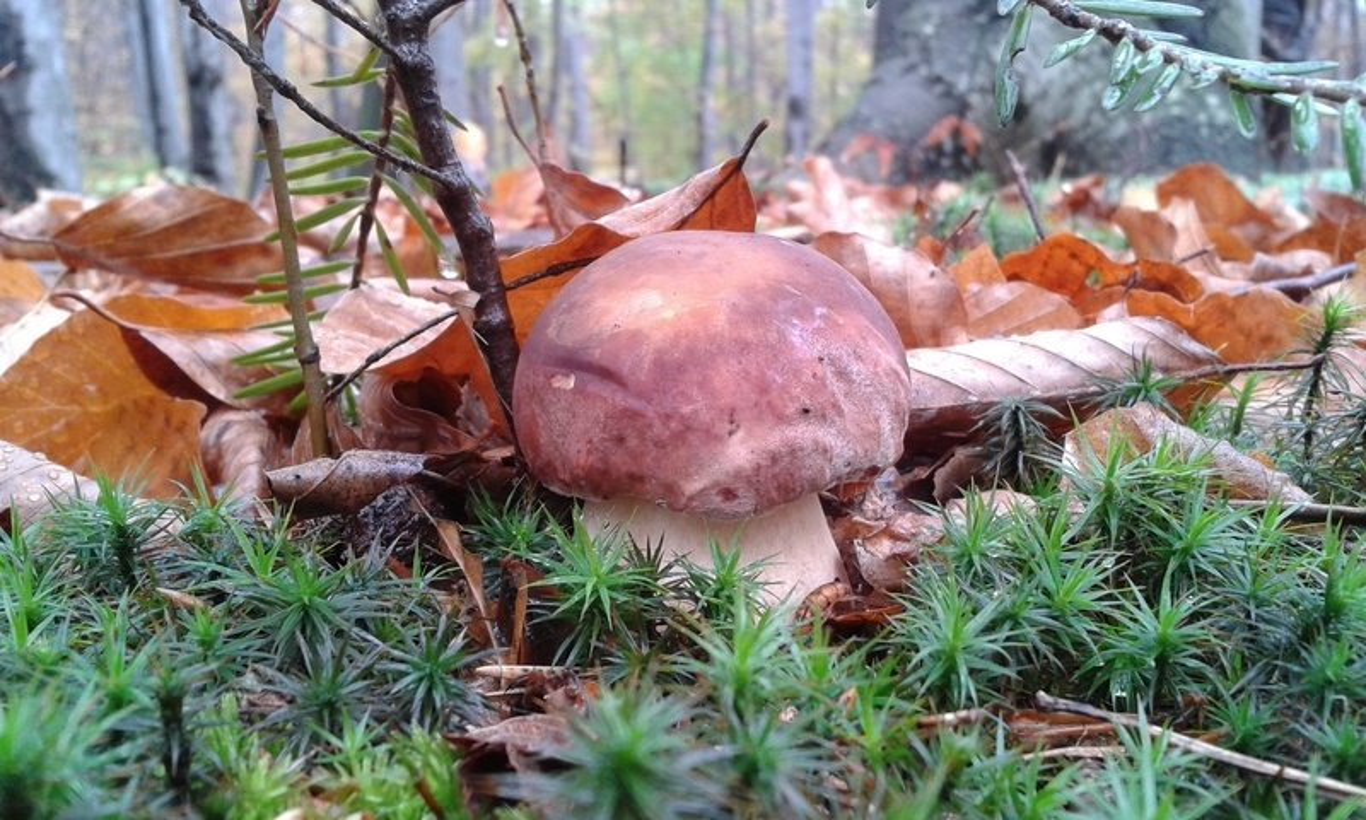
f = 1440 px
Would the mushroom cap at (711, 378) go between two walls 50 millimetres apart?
no

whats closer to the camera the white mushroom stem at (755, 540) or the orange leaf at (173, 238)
the white mushroom stem

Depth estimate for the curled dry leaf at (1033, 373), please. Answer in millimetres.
375 millimetres

